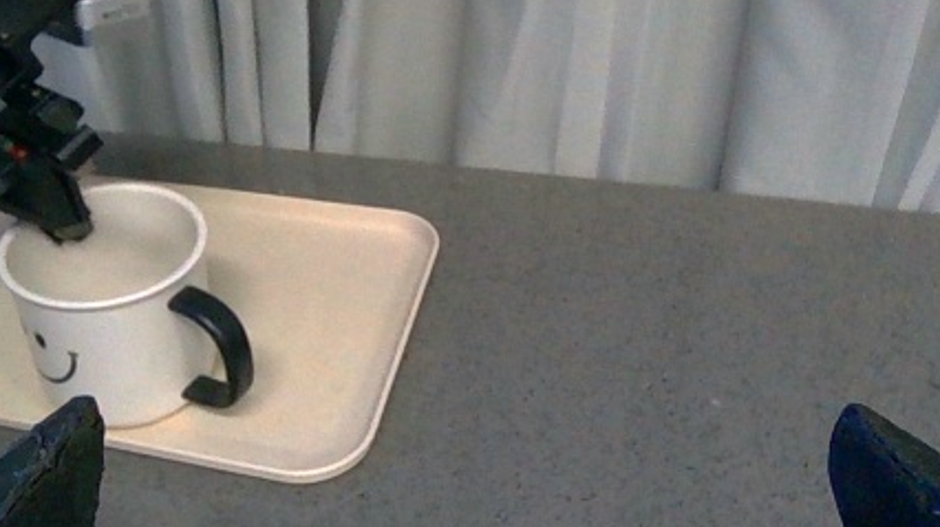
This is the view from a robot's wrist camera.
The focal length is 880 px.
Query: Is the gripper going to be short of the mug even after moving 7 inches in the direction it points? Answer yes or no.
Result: yes
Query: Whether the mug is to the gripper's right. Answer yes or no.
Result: no
